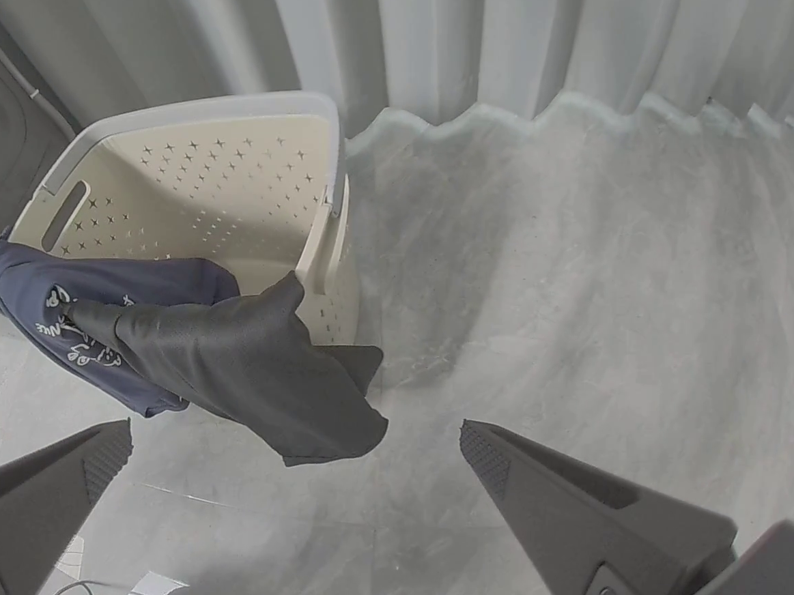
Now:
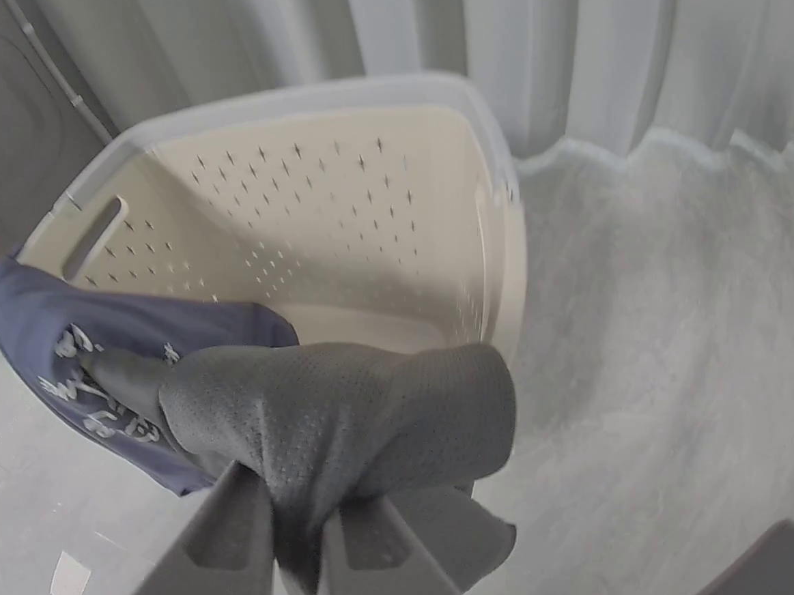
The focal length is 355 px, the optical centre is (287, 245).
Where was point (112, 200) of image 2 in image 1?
[78, 184]
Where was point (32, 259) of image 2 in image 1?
[18, 238]
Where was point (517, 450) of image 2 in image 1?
[416, 364]
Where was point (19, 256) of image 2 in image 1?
[9, 236]
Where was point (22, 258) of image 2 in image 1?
[11, 238]
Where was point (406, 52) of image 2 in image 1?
[322, 39]
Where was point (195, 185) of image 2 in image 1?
[144, 167]
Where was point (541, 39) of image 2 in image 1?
[445, 21]
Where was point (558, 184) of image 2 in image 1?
[466, 145]
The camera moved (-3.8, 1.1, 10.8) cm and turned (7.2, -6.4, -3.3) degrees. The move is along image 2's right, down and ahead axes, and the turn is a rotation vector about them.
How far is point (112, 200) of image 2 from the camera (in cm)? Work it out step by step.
In image 1: (78, 184)
Lens distortion: too large to triangulate
Depth ≈ 37.3 cm
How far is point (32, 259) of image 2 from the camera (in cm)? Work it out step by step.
In image 1: (18, 238)
Lens distortion: too large to triangulate
Depth ≈ 29.2 cm
